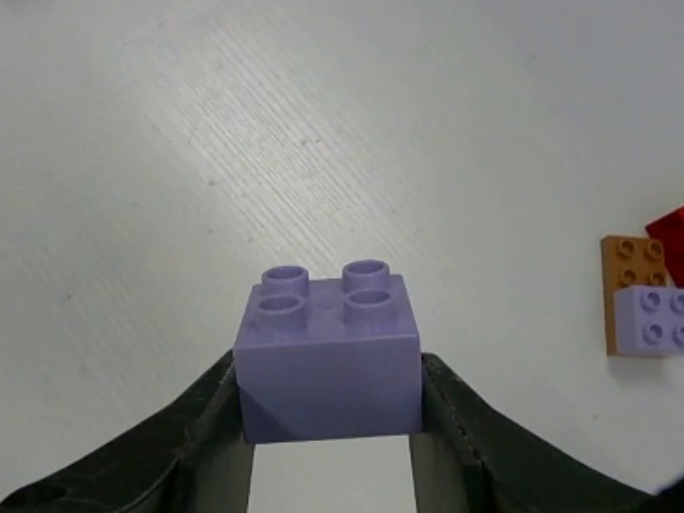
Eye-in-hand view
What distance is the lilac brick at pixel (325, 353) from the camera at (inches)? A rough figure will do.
Looks like 5 inches.
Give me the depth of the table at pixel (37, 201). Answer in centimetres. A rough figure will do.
It's about 33 centimetres away.
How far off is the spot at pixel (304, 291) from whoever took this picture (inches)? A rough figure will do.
About 5 inches.
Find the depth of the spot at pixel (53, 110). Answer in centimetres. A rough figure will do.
Looks like 35 centimetres.
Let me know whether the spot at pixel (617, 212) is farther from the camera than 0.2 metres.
yes
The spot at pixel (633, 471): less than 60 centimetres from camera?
yes
